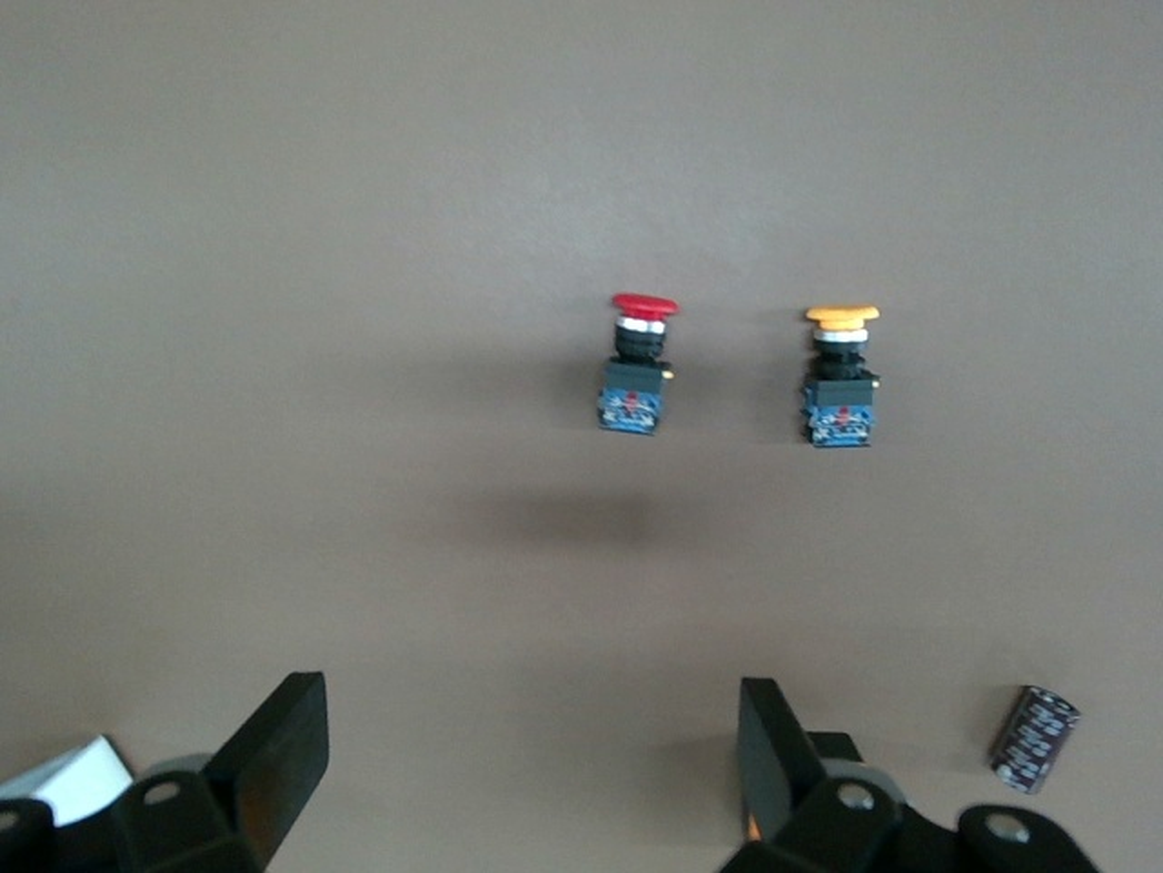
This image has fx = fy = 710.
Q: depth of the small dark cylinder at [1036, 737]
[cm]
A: Roughly 44.7cm
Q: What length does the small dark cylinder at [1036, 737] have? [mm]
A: Roughly 68mm
